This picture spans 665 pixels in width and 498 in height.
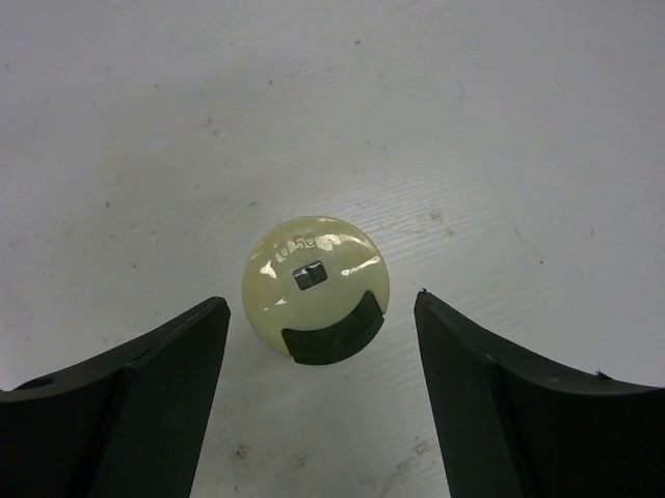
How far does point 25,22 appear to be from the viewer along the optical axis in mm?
255

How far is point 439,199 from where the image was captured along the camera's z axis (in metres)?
0.243

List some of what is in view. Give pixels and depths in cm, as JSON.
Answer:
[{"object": "table", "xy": [468, 125], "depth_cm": 25.1}, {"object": "cream-capped bottle", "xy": [315, 285], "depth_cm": 12.8}]

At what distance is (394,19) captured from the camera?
262 mm

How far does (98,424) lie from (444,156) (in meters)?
0.226

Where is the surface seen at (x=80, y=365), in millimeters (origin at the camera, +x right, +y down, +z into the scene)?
(-52, 23, 83)

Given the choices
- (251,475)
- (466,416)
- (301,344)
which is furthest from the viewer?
(251,475)

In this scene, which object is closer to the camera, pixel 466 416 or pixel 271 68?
pixel 466 416

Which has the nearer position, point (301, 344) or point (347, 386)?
point (301, 344)

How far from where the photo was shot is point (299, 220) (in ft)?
0.430

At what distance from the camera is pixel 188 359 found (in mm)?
111

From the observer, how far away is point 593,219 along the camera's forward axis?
24.4 centimetres

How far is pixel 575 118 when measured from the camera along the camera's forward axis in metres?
0.254

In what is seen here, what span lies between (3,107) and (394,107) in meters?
0.238

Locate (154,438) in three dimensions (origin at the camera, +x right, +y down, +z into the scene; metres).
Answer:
(-0.040, 0.042, 0.091)

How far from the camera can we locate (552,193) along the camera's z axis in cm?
24.6

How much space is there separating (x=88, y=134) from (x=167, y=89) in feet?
0.179

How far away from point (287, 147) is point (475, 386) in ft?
0.633
